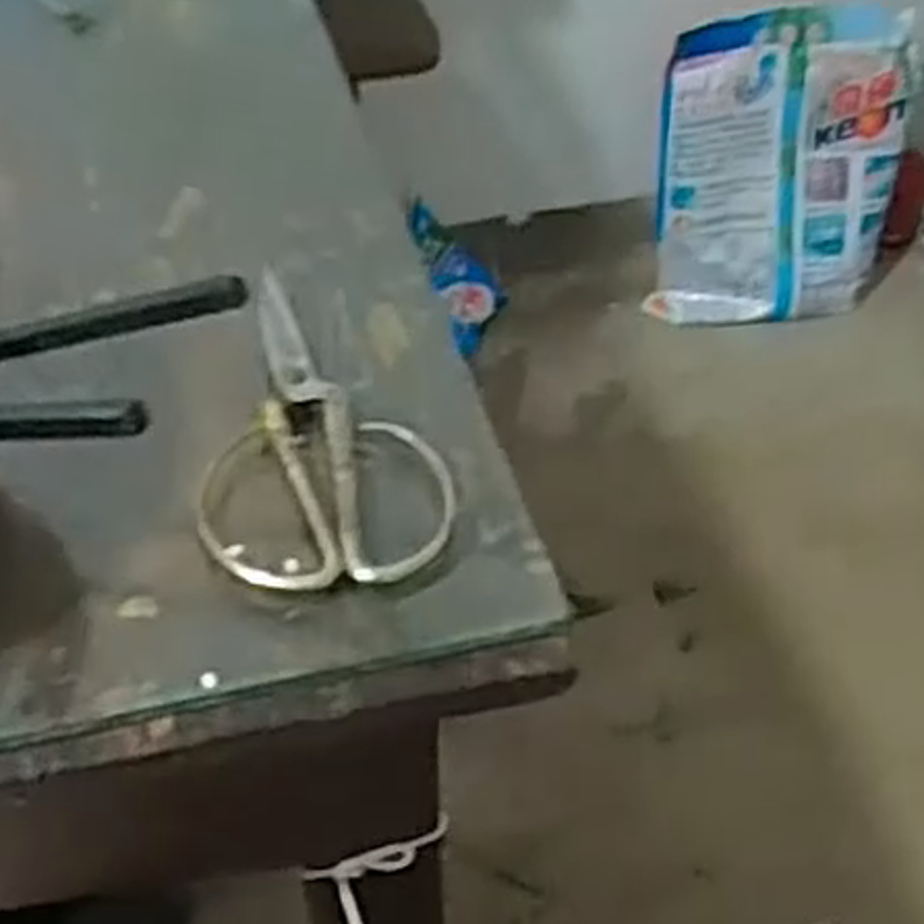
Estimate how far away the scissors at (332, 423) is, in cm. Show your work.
Opposite edges: (267, 268), (269, 592)
Actual size across the line of sight ≈ 10.6 cm
Size in pixels = √((269 - 267)² + (592 - 268)²) = 324 px
Focal length ≈ 1390 px
Depth = focal length × actual size / size in pixels = 1390 × 10.6 / 324 = 45.5 cm
